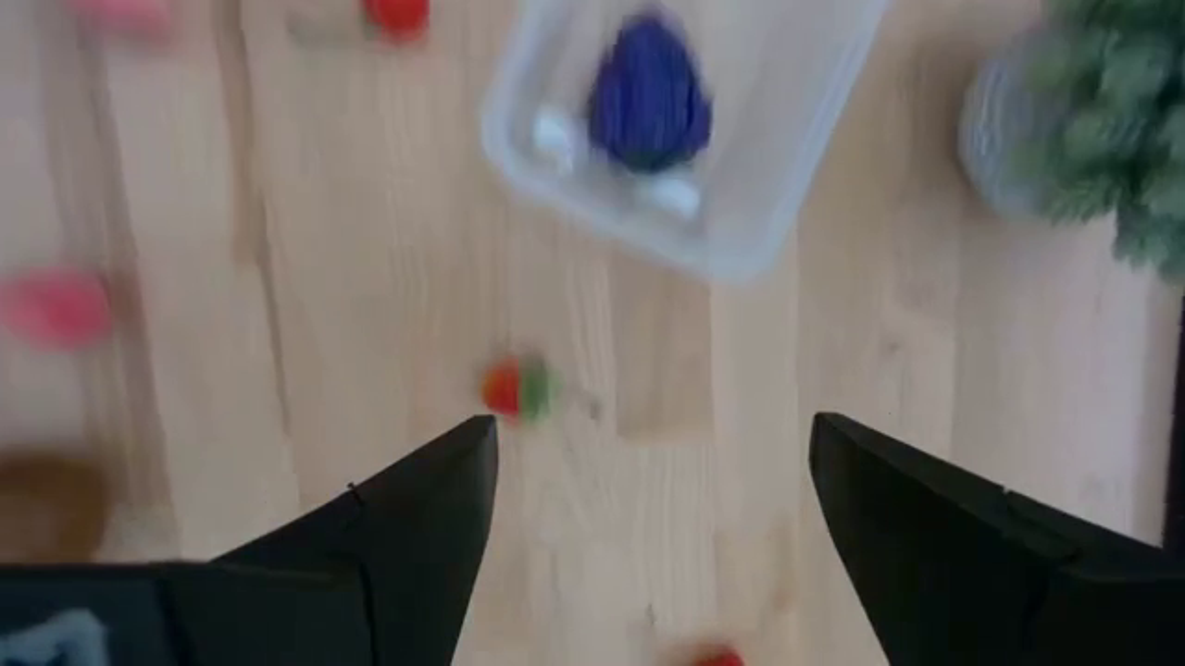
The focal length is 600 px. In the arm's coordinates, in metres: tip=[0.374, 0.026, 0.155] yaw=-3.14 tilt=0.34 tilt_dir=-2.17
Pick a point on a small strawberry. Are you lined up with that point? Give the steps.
Small strawberry: pixel (515, 391)
Going straight down, the gripper lands at: (546, 348)
Gap right in the image ~ -0.014 m
Gap up in the image ~ -0.016 m
Image right, in the arm's axes = (cos(yaw), sin(yaw)) = (cos(-3.14), sin(-3.14)) = (-1.000, -0.002)
Image up, in the arm's axes = (-sin(yaw), cos(yaw)) = (0.002, -1.000)
Move = gap right * image right + gap up * image up = -0.014 * (-1.000, -0.002) + (-0.016) * (0.002, -1.000) = (0.014, 0.016) m
New position = tip + move = (0.374, 0.026) + (0.014, 0.016) = (0.388, 0.042) m
Length of the move = sqrt(0.014**2 + 0.016**2) = 0.021 m
Lined up (within 0.02 m)? 0.021 >= 0.02, so no
